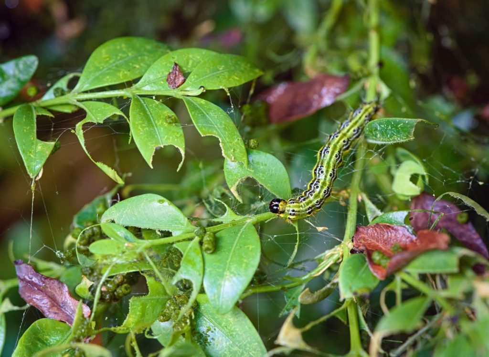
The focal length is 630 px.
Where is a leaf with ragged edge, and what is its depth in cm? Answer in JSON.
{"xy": [119, 61], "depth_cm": 13.8}
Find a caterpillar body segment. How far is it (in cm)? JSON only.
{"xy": [326, 167], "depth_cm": 13.9}
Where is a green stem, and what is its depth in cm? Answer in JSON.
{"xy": [212, 229], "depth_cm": 11.8}
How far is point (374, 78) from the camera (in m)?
0.165
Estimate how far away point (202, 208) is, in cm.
15.3
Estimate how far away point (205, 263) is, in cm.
11.3
